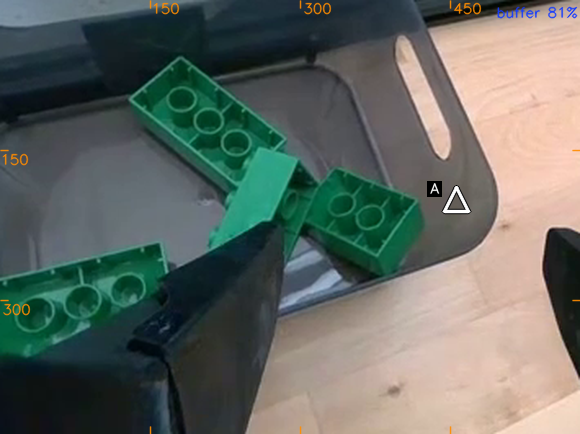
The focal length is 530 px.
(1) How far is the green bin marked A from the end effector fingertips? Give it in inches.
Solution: Close to 4.2 inches.
